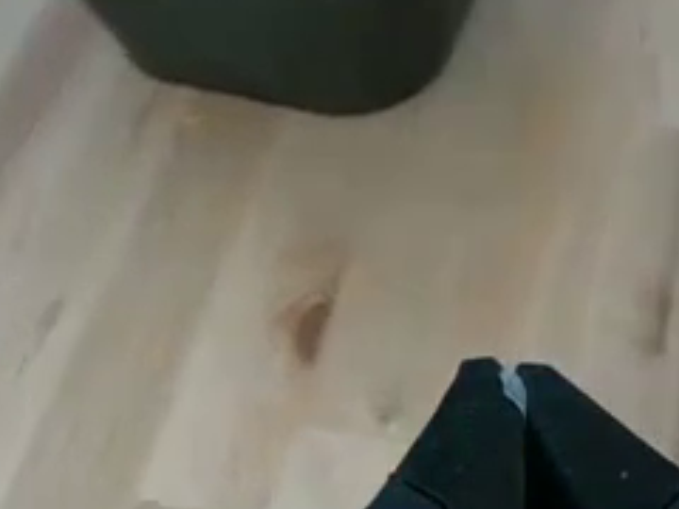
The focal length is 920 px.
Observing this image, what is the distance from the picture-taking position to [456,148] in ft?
1.180

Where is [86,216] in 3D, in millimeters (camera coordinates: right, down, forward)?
(-97, -15, 369)

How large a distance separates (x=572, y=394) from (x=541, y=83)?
0.967 ft

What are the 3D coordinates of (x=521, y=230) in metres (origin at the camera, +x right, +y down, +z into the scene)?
(0.068, -0.009, 0.336)

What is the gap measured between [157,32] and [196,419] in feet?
0.496

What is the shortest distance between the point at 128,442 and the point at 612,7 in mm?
263

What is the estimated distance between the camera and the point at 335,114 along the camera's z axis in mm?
376

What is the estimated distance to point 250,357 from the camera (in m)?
0.326

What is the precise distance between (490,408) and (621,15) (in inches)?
13.15

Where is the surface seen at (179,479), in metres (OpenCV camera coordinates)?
(-0.051, 0.074, 0.307)

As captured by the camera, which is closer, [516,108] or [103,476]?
[103,476]

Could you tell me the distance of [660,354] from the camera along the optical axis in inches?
11.86

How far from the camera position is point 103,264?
0.357 m

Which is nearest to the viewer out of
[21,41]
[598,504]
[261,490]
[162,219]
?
[598,504]

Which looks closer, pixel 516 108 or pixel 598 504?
pixel 598 504

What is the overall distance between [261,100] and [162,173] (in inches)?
1.97

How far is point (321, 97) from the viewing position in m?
0.367

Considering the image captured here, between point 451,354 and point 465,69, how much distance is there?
5.15 inches

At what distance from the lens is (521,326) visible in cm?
31.5

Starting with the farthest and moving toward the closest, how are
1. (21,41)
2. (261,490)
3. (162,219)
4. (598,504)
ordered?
(21,41), (162,219), (261,490), (598,504)

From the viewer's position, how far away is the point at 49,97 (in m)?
0.407

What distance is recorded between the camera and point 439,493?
0.072 metres
